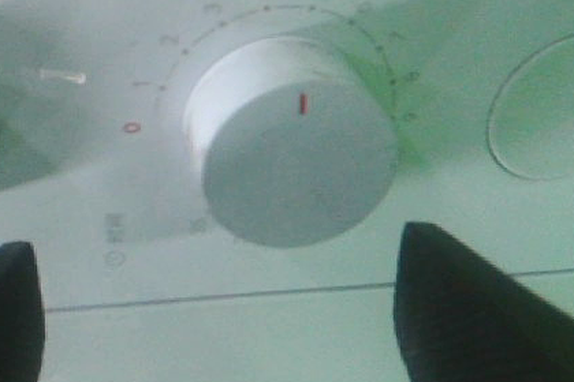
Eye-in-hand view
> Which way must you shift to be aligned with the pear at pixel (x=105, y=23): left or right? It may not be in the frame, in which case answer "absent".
absent
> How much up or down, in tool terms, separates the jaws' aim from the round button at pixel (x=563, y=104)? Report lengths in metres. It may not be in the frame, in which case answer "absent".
up by 0.022 metres
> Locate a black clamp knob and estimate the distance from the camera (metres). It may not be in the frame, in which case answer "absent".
absent
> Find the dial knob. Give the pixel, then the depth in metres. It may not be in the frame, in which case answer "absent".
(x=290, y=142), 0.119 metres
